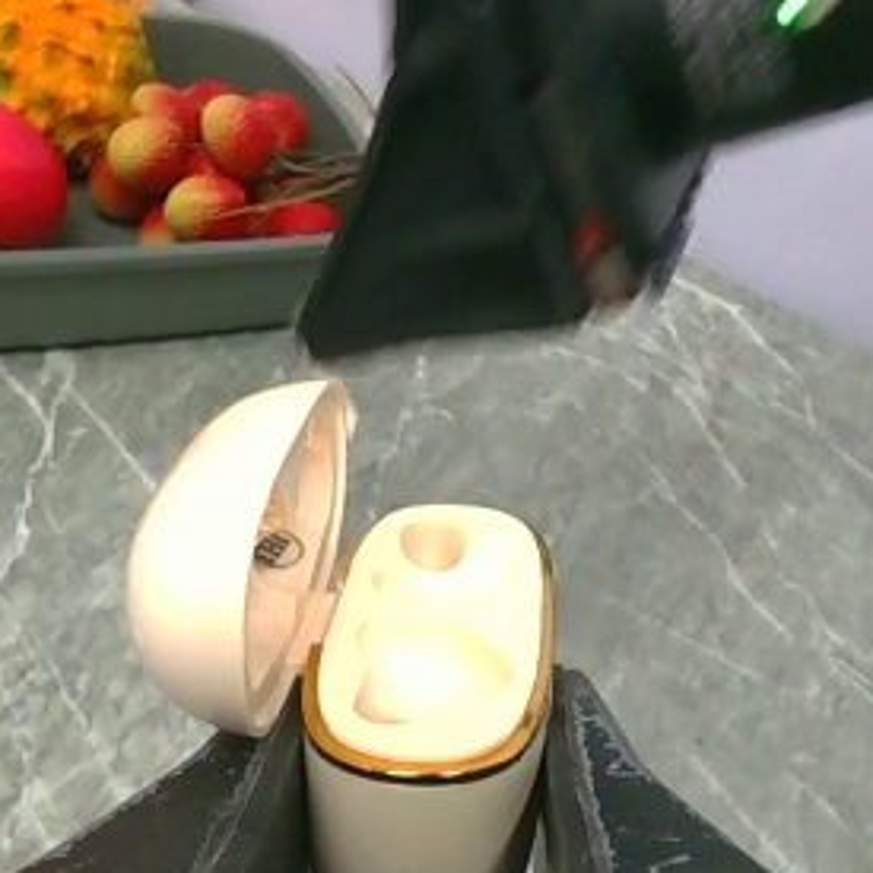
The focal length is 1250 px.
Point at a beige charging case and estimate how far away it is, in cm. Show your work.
Location: (423, 652)
Opposite edges: (210, 423), (529, 854)
Size in the image = √((529 − 210)² + (854 − 423)²) = 536 px
Actual size ≈ 5.2 cm
Distance from the camera = focal length × actual size ÷ size in the image = 1250 × 5.2 ÷ 536 = 12.1 cm
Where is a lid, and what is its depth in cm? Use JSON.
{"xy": [233, 547], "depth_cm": 10.7}
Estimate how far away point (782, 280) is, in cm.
82.3
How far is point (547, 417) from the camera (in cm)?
64.1
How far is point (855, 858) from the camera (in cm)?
48.0
